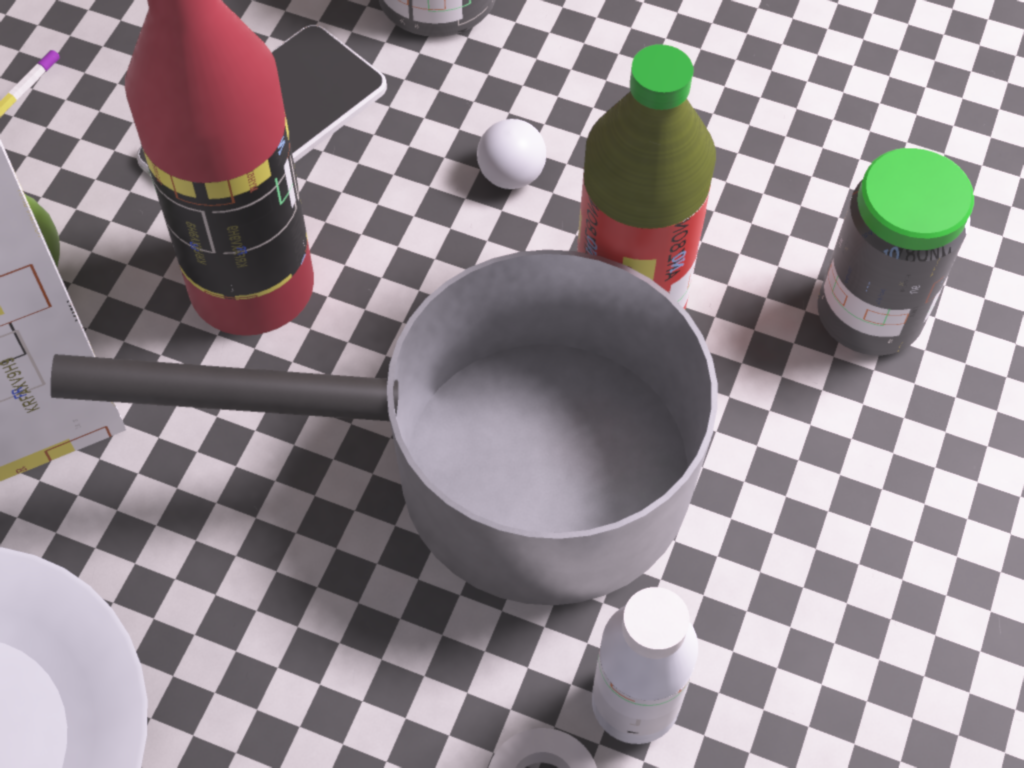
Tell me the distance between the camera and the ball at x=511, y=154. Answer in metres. About 0.944 metres.
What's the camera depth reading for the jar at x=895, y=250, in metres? About 0.829 metres.
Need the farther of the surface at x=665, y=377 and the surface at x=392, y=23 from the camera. The surface at x=392, y=23.
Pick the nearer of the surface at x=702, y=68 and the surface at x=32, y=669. The surface at x=32, y=669.
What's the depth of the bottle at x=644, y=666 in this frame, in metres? About 0.723 metres.
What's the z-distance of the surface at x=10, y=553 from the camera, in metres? About 0.829 metres.
